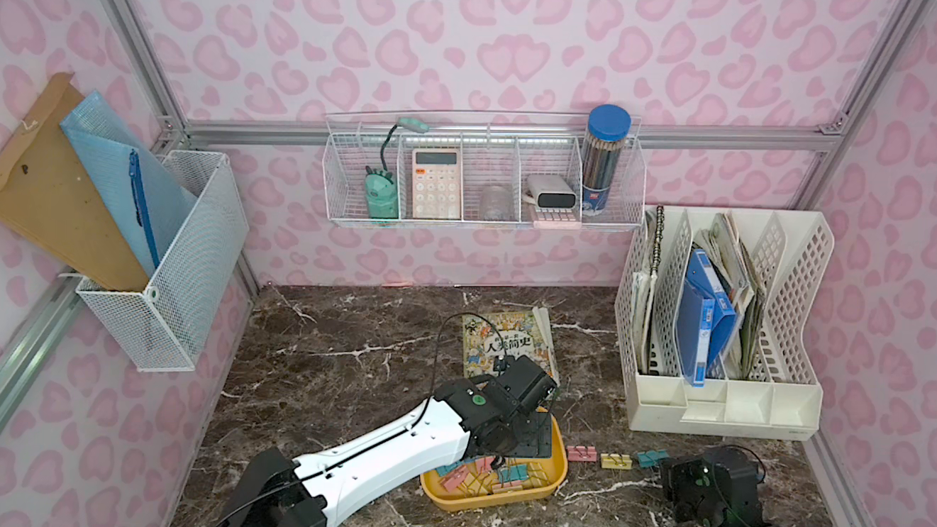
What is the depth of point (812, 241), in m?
0.989
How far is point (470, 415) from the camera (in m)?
0.591
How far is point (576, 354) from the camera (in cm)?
111.1
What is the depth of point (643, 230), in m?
0.940
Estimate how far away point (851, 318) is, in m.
0.988
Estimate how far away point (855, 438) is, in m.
0.975
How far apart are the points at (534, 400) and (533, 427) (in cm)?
10.2
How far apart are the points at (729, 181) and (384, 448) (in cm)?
91.6
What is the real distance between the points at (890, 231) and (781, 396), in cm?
32.7
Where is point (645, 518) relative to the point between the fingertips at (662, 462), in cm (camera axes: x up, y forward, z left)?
-8.8, -2.1, 3.6
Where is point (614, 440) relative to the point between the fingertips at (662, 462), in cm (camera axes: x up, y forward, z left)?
2.1, 7.5, 6.3
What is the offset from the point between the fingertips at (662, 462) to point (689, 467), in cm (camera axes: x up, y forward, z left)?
1.7, -10.5, -0.3
